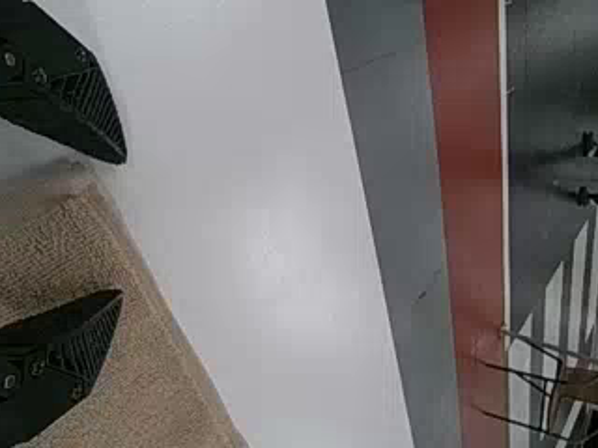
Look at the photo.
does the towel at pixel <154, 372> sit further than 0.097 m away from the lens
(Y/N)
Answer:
Y
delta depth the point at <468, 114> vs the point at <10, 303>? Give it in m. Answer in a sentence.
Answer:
Relative to the camera, the point at <468, 114> is deeper than the point at <10, 303> by 2.15 m.
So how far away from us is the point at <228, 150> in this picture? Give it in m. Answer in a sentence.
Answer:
In this image, the depth of the point at <228, 150> is roughly 0.23 m.
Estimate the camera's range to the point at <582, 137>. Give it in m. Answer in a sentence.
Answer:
The distance between the lens and the point at <582, 137> is 4.12 m.
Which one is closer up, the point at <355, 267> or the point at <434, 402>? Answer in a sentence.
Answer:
Looking at the point at <355, 267> and the point at <434, 402>, the camera sits closer to the point at <355, 267>.
